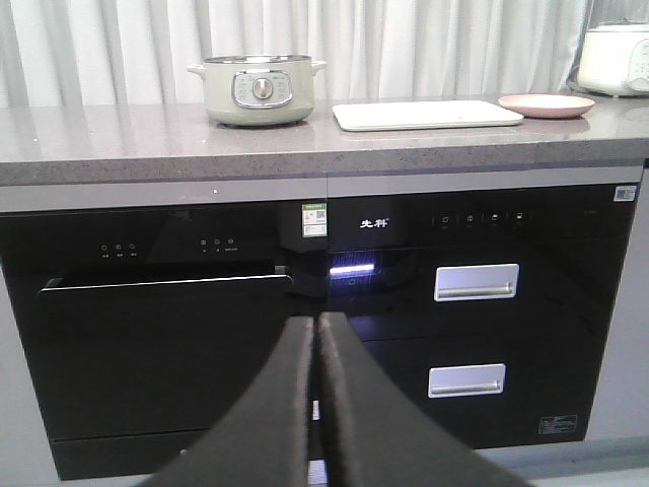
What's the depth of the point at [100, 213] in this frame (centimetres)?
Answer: 89
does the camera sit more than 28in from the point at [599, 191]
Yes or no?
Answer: yes
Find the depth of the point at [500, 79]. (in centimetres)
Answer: 149
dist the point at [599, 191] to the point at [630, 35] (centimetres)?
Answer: 59
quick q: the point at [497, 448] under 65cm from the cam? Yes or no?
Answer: no
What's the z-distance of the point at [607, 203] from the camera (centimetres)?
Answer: 96
